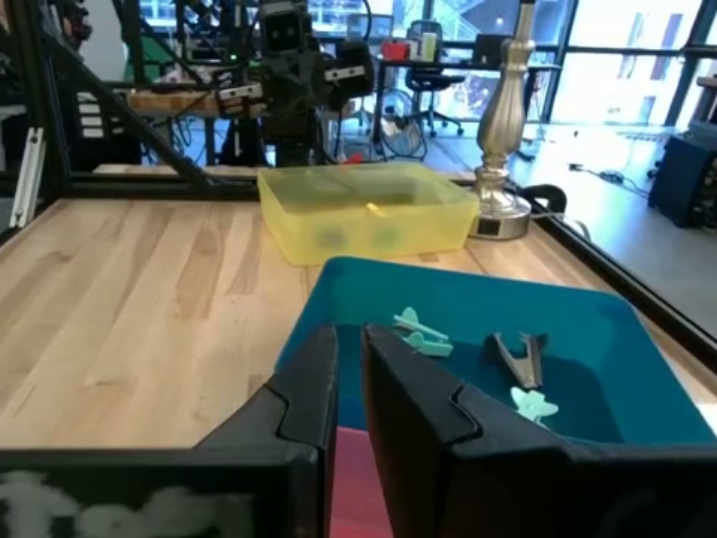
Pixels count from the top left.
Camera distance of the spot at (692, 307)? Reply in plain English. The range from the camera to the spot at (692, 307) is 7.5 feet.
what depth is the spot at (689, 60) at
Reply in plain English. Seen from the camera, the spot at (689, 60) lies at a depth of 13.1 feet.
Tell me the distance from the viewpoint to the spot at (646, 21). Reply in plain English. The distance between the lens and the spot at (646, 21) is 13.2 feet.
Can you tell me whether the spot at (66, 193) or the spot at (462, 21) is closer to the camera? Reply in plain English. Between the spot at (462, 21) and the spot at (66, 193), the nearer to the camera turns out to be the spot at (66, 193).
